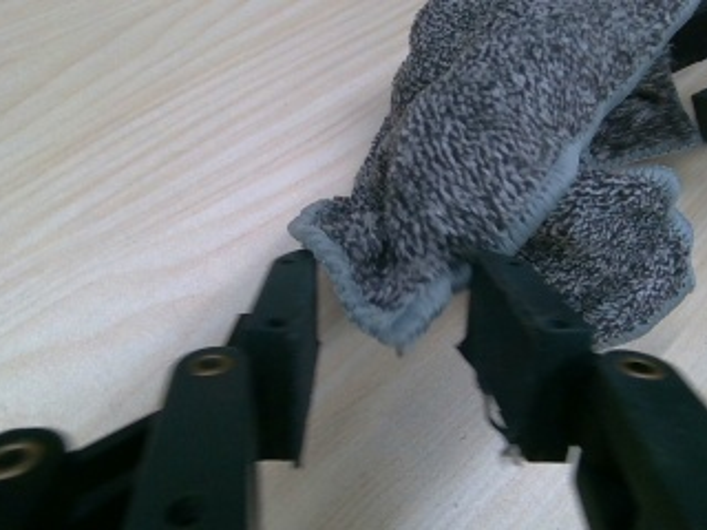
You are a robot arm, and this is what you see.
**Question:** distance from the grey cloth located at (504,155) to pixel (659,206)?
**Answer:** 5.1 cm

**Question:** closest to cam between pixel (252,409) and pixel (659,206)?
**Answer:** pixel (252,409)

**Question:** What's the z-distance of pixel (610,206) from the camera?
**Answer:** 12.0 cm

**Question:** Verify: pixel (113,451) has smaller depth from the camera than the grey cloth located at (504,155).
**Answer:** yes

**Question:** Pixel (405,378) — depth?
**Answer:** 15.5 cm

